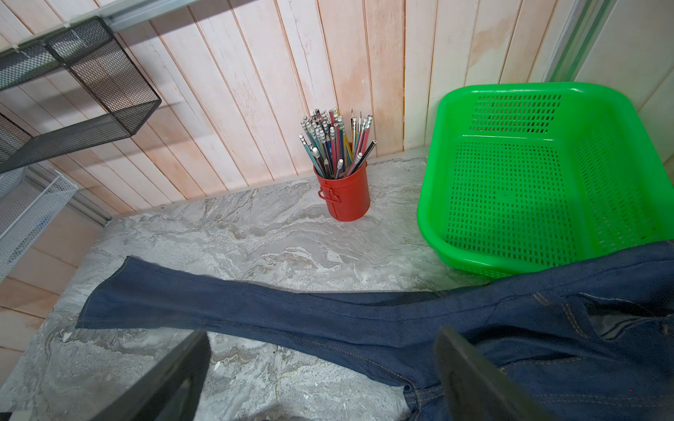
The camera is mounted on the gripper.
Estimate the left/right move needed to align the gripper with the denim seen at 572,328. In inches, please.
=> Right by 10.2in
How far is the denim seen at 572,328 beyond where the jaws currently end, along the gripper axis (inches)?
=> 4.3in
